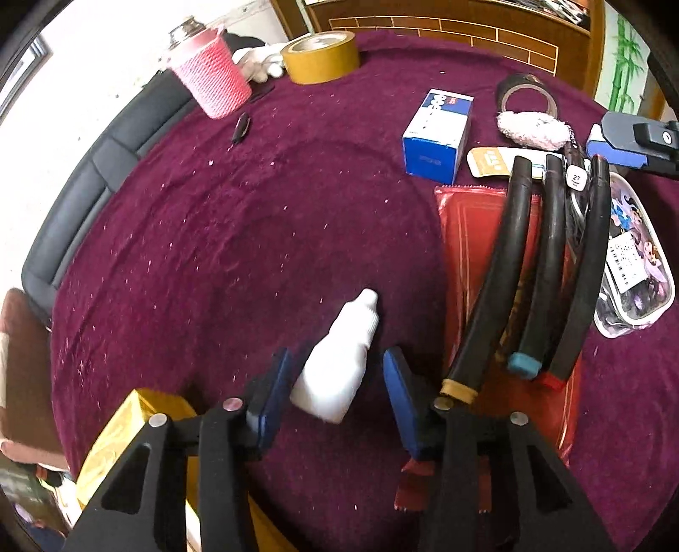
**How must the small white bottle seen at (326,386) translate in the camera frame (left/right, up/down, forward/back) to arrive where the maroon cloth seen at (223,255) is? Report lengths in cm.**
Left: 8.1 centimeters, up: 6.5 centimeters, forward: 7.5 centimeters.

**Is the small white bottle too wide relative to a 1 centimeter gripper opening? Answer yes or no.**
Yes.

